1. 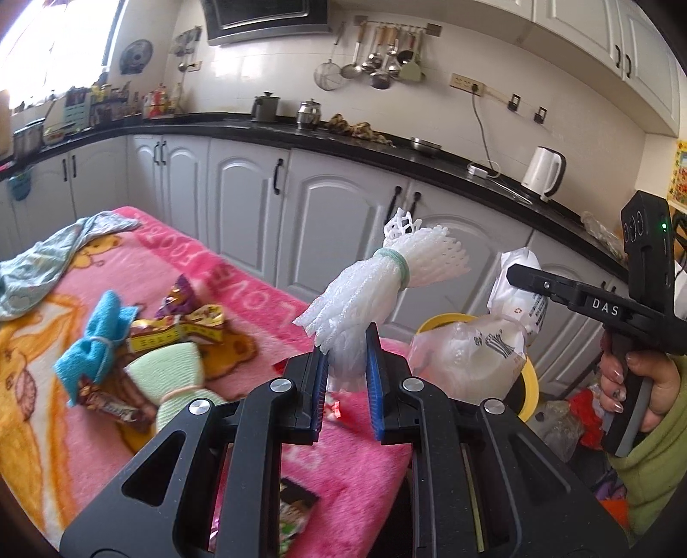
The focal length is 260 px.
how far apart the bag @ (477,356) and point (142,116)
2219mm
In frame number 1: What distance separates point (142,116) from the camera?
1234mm
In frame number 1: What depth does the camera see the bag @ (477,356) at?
128mm
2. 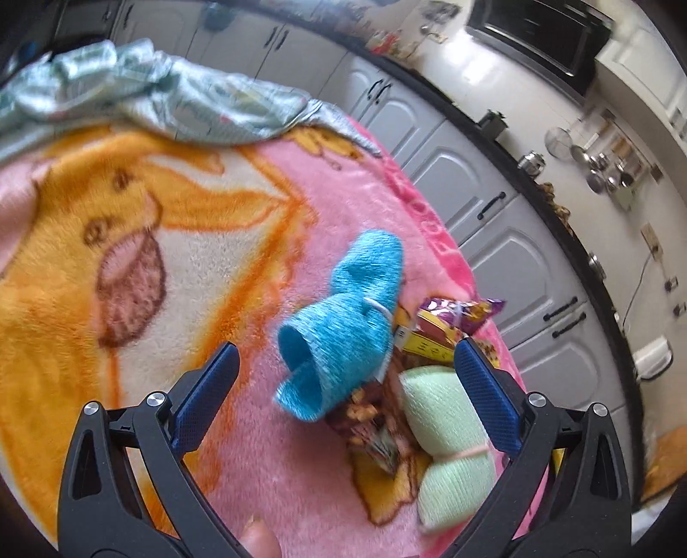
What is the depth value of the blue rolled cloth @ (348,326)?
130mm
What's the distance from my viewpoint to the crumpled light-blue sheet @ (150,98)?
184mm
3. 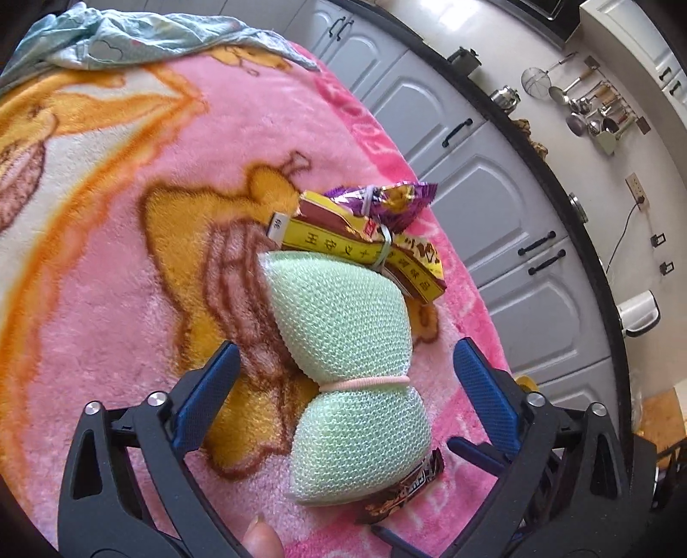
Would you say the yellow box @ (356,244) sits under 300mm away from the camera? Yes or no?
yes
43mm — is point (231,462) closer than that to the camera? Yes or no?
no
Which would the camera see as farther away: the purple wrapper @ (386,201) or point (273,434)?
the purple wrapper @ (386,201)
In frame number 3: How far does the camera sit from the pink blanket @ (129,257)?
100mm
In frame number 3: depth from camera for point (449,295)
247mm
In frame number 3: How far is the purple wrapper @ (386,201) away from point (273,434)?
159mm
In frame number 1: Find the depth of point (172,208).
1127mm
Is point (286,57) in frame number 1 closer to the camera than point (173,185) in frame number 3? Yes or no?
no
